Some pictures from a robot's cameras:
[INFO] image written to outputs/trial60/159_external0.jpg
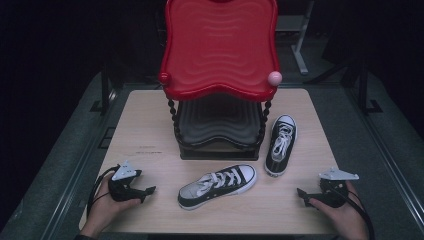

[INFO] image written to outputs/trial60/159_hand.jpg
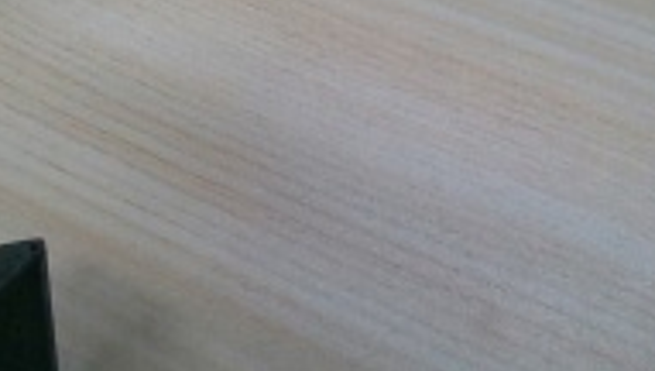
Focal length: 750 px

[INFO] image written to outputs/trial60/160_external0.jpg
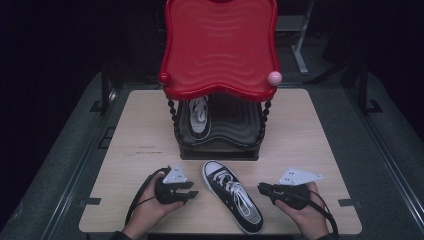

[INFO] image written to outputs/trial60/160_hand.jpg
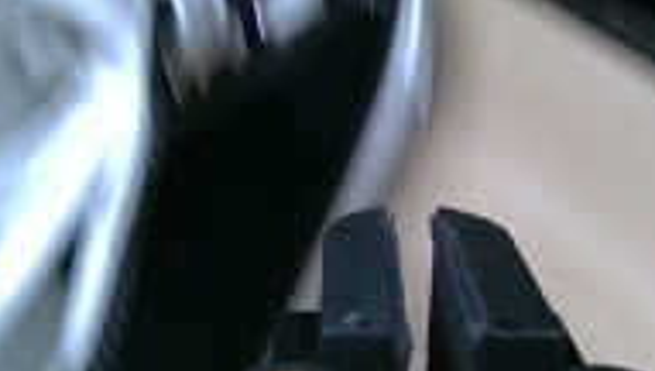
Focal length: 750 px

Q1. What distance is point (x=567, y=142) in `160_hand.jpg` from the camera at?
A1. 8.4 in

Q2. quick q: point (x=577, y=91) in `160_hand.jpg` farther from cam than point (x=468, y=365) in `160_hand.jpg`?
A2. Yes

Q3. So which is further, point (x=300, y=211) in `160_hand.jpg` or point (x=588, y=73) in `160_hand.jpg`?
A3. Point (x=588, y=73) in `160_hand.jpg`

